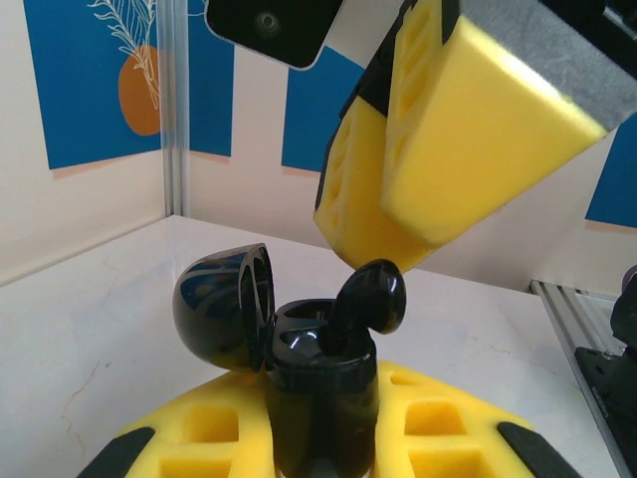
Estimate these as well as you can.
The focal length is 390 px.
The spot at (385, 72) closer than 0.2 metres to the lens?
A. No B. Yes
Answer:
B. Yes
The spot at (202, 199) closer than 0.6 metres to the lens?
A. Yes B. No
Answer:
B. No
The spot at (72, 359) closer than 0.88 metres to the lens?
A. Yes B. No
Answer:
A. Yes
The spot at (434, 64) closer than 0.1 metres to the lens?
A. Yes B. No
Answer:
A. Yes
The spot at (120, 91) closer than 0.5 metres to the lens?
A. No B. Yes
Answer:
A. No
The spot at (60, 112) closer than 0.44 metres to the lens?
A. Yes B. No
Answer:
B. No
